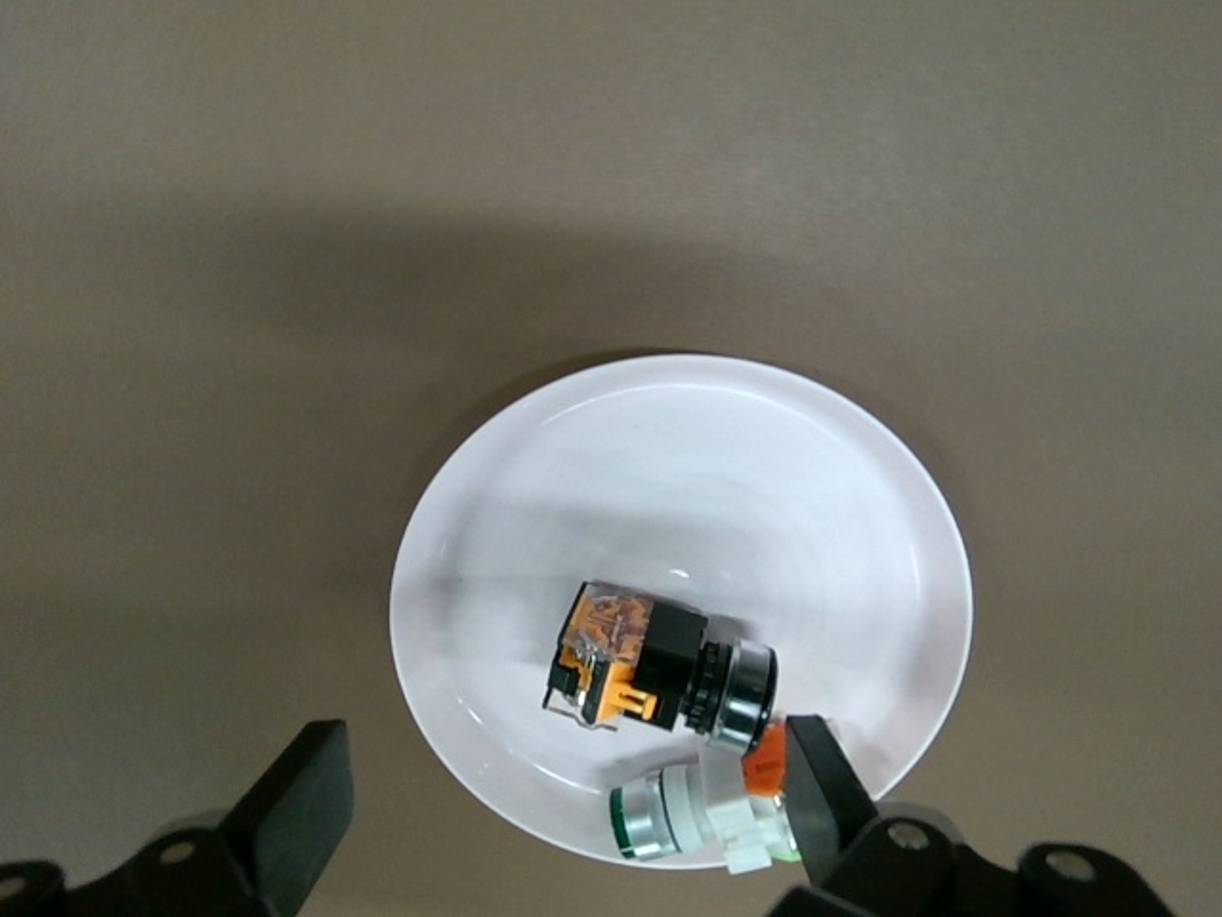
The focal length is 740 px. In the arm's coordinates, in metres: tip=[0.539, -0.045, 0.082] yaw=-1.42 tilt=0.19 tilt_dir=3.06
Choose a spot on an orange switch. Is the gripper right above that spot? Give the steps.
Orange switch: at (659, 665)
Spot straight below the gripper: (591, 564)
Gap right in the picture ~ 0.022 m
Gap up in the picture ~ -0.016 m
Picture right, in the arm's axes = (cos(yaw), sin(yaw)) = (cos(-1.42), sin(-1.42)) = (0.150, -0.989)
Picture up, in the arm's axes = (-sin(yaw), cos(yaw)) = (0.989, 0.150)
Move = gap right * picture right + gap up * picture up = 0.022 * (0.150, -0.989) + (-0.016) * (0.989, 0.150) = (-0.013, -0.024) m
Target = tip + move = (0.539, -0.045) + (-0.013, -0.024) = (0.526, -0.069) m
Distance to move = sqrt((-0.013)**2 + (-0.024)**2) = 0.027 m
Lined up (within 0.02 m)? 0.027 >= 0.02, so no
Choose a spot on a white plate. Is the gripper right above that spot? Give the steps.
White plate: at (841, 516)
Spot straight below the gripper: (591, 564)
Gap right in the picture ~ 0.080 m
Gap up in the picture ~ 0.019 m
Picture right, in the arm's axes = (cos(yaw), sin(yaw)) = (cos(-1.42), sin(-1.42)) = (0.150, -0.989)
Picture up, in the arm's axes = (-sin(yaw), cos(yaw)) = (0.989, 0.150)
Move = gap right * picture right + gap up * picture up = 0.080 * (0.150, -0.989) + 0.019 * (0.989, 0.150) = (0.031, -0.076) m
Target = tip + move = (0.539, -0.045) + (0.031, -0.076) = (0.570, -0.121) m
Distance to move = sqrt(0.031**2 + (-0.076)**2) = 0.082 m
Lined up (within 0.02 m)? 0.082 >= 0.02, so no
